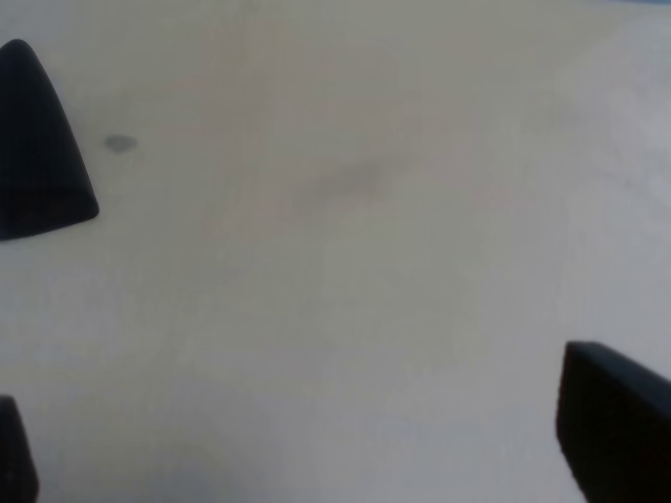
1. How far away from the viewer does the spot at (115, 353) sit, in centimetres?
39.5
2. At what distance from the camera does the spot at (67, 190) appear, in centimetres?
41.4
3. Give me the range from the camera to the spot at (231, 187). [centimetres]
46.4
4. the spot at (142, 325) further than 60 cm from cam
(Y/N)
N
